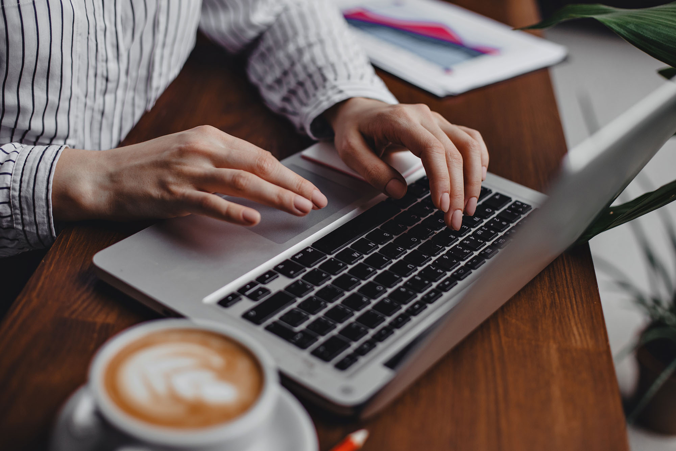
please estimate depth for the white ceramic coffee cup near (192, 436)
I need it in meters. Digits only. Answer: 0.354
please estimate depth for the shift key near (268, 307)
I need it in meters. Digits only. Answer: 0.489
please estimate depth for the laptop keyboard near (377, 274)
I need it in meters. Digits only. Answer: 0.532
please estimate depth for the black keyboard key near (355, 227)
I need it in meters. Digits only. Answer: 0.588
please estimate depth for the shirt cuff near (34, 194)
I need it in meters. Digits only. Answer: 0.564
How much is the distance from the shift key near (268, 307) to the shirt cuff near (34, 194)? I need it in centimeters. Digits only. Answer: 21.9
